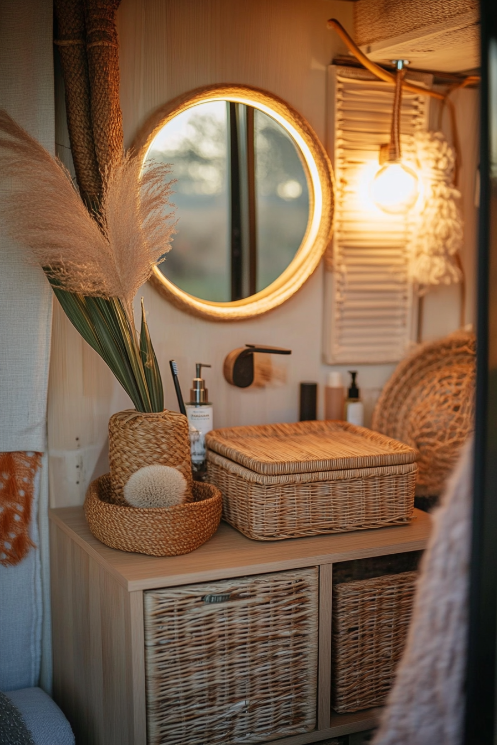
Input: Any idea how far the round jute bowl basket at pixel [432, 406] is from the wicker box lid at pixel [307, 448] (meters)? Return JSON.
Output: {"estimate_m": 0.28}
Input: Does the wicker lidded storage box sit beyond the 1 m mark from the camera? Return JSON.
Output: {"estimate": true}
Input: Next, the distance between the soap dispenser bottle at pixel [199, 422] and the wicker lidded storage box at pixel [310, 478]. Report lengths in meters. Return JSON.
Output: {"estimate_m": 0.24}
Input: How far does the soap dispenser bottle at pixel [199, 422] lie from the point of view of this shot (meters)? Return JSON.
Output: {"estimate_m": 1.79}
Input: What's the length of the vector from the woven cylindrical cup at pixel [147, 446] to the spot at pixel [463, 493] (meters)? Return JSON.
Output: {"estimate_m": 0.67}
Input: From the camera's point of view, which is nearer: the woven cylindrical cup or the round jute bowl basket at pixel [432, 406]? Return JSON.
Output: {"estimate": "woven cylindrical cup"}
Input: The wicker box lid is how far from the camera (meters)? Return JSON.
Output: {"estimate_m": 1.75}
